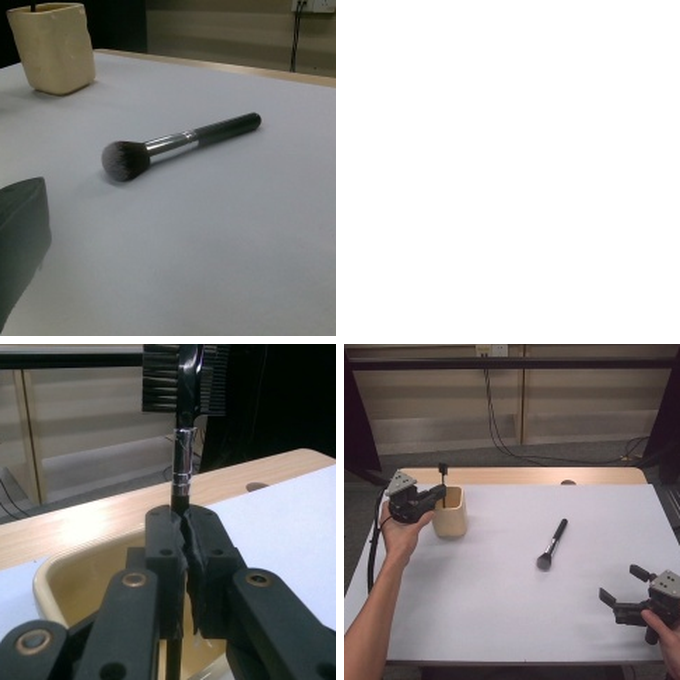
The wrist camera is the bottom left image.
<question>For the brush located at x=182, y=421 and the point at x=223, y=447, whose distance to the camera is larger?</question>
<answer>the point at x=223, y=447</answer>
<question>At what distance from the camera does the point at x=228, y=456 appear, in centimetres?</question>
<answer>roughly 156.2 cm</answer>
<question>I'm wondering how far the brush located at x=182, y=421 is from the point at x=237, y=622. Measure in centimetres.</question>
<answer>roughly 6.1 cm</answer>
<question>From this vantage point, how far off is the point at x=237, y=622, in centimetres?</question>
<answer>roughly 7.5 cm</answer>
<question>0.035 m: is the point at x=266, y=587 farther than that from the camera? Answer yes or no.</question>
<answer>yes</answer>
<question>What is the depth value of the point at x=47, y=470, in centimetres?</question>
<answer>roughly 150.7 cm</answer>
